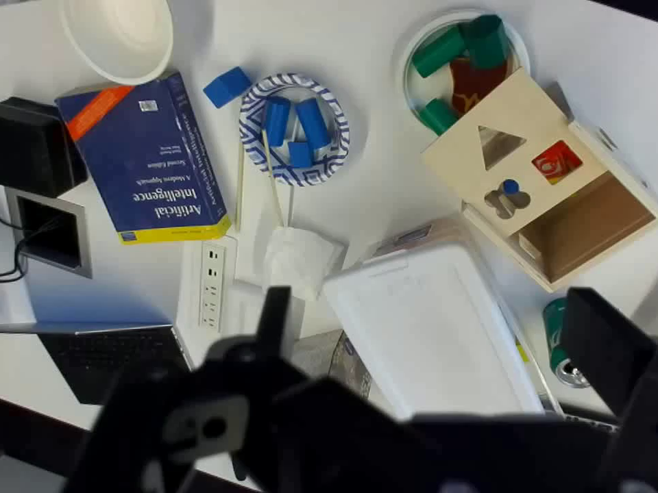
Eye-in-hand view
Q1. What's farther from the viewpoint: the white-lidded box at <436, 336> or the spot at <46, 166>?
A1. The spot at <46, 166>.

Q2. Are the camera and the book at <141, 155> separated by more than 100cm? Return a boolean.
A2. False

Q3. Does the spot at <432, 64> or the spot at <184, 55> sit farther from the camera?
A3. The spot at <184, 55>.

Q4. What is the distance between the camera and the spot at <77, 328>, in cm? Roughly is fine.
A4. Approx. 110cm.

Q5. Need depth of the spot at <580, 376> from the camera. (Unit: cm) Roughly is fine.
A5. Approx. 64cm.

